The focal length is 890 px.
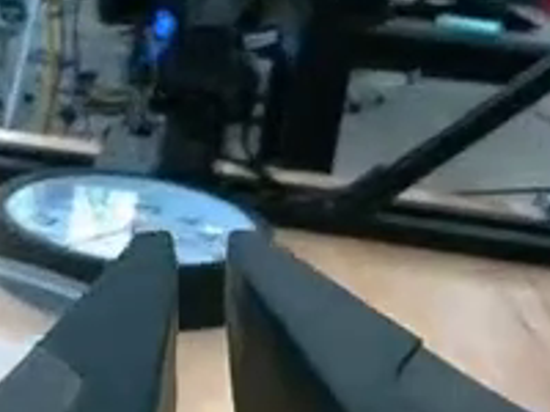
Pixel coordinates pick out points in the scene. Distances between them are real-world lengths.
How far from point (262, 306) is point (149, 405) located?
0.89 inches

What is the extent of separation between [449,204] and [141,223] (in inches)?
13.30

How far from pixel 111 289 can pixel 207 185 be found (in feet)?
2.192

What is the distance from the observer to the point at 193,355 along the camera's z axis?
0.524 m

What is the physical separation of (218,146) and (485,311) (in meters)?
0.243

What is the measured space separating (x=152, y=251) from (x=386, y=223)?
27.00 inches

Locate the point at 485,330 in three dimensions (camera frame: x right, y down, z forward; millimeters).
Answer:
(137, 82, 641)

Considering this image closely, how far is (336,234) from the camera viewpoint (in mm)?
770

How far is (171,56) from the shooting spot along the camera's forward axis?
71.3 cm

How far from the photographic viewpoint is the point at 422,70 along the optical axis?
3.823ft

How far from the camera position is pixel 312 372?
73mm

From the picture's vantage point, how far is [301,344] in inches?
3.06

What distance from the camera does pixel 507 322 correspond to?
25.92 inches

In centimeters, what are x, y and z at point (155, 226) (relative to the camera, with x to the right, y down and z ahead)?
(-8.5, 1.4, 62.2)

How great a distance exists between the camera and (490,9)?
1208 mm

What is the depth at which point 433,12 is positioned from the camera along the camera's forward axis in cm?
120.3

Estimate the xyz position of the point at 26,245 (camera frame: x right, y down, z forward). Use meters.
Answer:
(-0.159, 0.026, 0.556)
